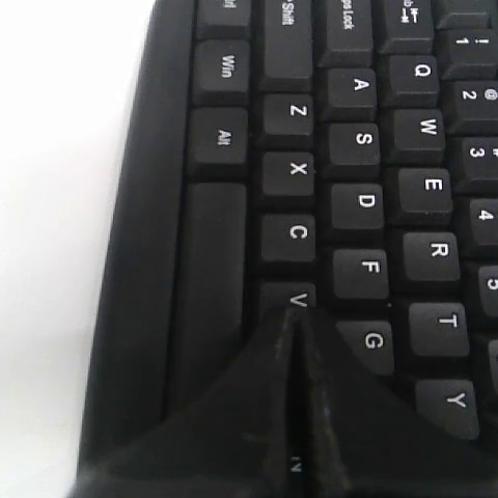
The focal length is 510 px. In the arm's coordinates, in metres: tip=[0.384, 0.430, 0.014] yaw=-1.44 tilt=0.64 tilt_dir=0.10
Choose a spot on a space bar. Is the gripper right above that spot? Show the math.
Space bar: pixel (206, 292)
Where the gripper would land: (295, 372)
Offset right in the image ~ -0.023 m
Offset up in the image ~ 0.020 m
Image right, in the arm's axes = (cos(yaw), sin(yaw)) = (cos(-1.44), sin(-1.44)) = (0.130, -0.991)
Image up, in the arm's axes = (-sin(yaw), cos(yaw)) = (0.991, 0.130)
Move = offset right * image right + offset up * image up = -0.023 * (0.130, -0.991) + 0.020 * (0.991, 0.130) = (0.017, 0.025) m
Goal = tip + move = (0.384, 0.430) + (0.017, 0.025) = (0.401, 0.455) m
Length of the move = sqrt(0.017**2 + 0.025**2) = 0.030 m
Lined up (within 0.02 m)? 0.030 >= 0.02, so no
